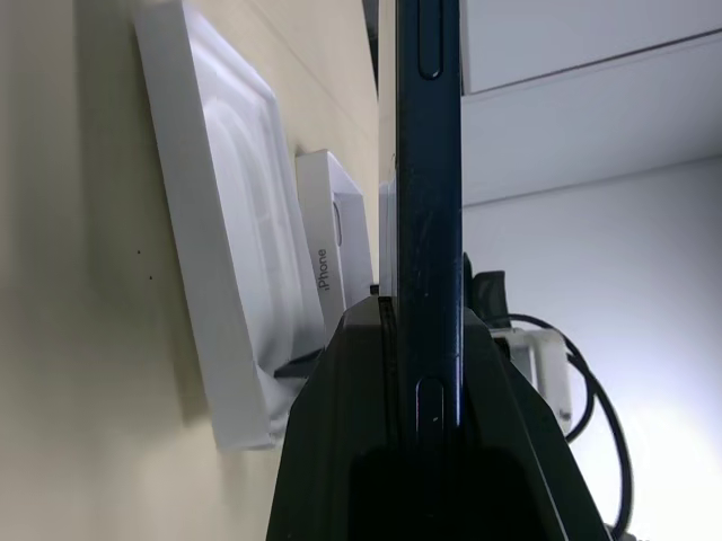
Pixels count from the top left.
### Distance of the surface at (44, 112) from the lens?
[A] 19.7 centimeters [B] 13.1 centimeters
B

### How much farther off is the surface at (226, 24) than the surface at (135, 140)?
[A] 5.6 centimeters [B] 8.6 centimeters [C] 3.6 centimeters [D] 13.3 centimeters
B

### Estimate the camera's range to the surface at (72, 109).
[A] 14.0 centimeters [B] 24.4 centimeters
A

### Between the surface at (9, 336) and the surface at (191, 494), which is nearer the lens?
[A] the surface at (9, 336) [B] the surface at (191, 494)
A

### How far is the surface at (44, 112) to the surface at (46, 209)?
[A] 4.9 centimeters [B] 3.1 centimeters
B

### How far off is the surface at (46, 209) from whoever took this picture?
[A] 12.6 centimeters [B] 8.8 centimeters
A

